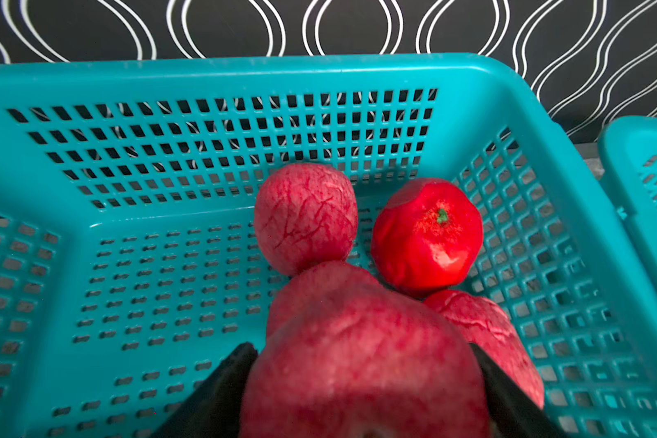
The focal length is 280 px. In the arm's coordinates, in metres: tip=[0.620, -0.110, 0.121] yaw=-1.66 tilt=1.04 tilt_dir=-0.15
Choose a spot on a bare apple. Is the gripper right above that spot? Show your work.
Bare apple: pixel (364, 382)
Spot straight below the gripper: (361, 361)
Offset right in the picture ≈ -0.003 m
Offset up in the picture ≈ -0.006 m
Picture right, in the arm's axes = (cos(yaw), sin(yaw)) = (cos(-1.66), sin(-1.66)) = (-0.089, -0.996)
Picture up, in the arm's axes = (-sin(yaw), cos(yaw)) = (0.996, -0.089)
Move = offset right × picture right + offset up × picture up = -0.003 × (-0.089, -0.996) + (-0.006) × (0.996, -0.089) = (-0.006, 0.004) m
New position = tip + move = (0.620, -0.110) + (-0.006, 0.004) = (0.614, -0.106) m
Length of the move = √((-0.006)² + 0.004²) = 0.007 m
Lined up (within 0.02 m)? 0.007 < 0.02, so yes
